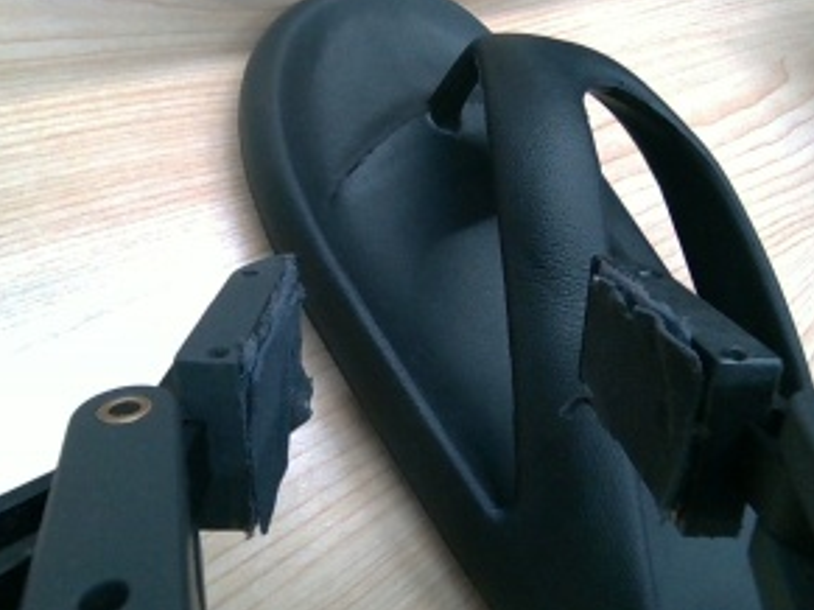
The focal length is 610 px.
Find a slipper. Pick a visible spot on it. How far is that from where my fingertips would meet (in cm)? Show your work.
Where the fingertips would meet: pixel (437, 304), depth ≈ 11.2 cm
Slipper: pixel (443, 208), depth ≈ 18.3 cm
Ahead = object depth − fingertip depth = 18.3 − 11.2 = 7.1 cm
Right of the fingertips ≈ 0.8 cm
Down from the fingertips ≈ -2.8 cm
Total distance = √(ahead² + right² + down²) = √(7.1² + 0.8² + (-2.8)²) = 7.7 cm
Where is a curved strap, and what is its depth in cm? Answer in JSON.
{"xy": [538, 74], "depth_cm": 15.5}
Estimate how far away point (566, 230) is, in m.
0.137
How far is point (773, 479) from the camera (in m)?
0.070
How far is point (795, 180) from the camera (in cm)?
28.5
